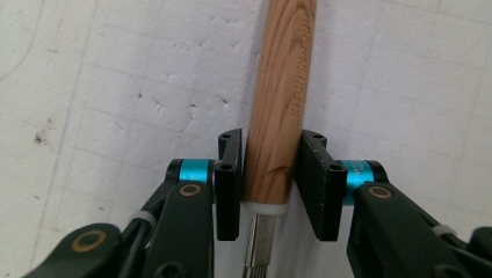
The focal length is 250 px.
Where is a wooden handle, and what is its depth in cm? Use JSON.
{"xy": [277, 112], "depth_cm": 8.3}
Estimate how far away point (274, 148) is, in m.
0.082
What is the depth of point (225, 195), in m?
0.072
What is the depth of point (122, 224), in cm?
11.4
